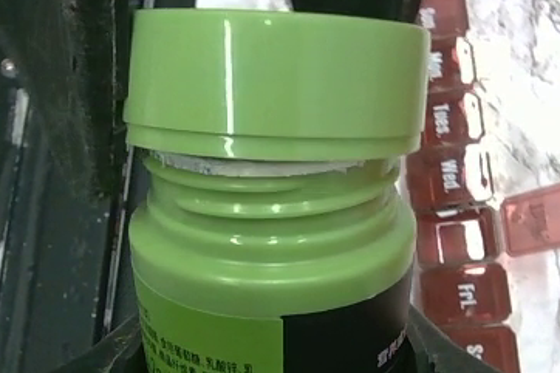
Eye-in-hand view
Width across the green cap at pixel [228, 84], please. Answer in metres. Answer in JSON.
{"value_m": 0.018}

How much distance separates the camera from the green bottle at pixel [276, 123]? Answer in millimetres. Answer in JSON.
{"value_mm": 76}

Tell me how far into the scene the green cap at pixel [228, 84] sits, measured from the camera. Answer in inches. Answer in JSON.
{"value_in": 2.9}

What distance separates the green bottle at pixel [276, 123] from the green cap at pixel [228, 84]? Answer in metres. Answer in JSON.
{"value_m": 0.007}

